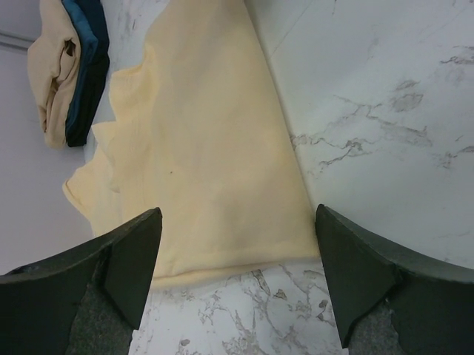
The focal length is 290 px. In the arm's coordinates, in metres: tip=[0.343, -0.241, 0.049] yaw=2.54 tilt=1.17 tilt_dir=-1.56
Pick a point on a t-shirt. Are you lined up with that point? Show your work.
T-shirt: pixel (201, 148)
Spot straight below the gripper: (281, 210)
Error right in the picture ≈ -0.070 m
Error up in the picture ≈ 0.039 m
Picture right, in the arm's axes = (cos(yaw), sin(yaw)) = (cos(2.54), sin(2.54)) = (-0.824, 0.566)
Picture up, in the arm's axes = (-sin(yaw), cos(yaw)) = (-0.566, -0.824)
Move = error right · picture right + error up · picture up = -0.070 · (-0.824, 0.566) + 0.039 · (-0.566, -0.824) = (0.036, -0.072) m
Goal = tip + move = (0.343, -0.241) + (0.036, -0.072) = (0.379, -0.313) m
Distance to move = √(0.036² + (-0.072)²) = 0.080 m
Lined up (within 0.02 m)? 0.080 ≥ 0.02, so no
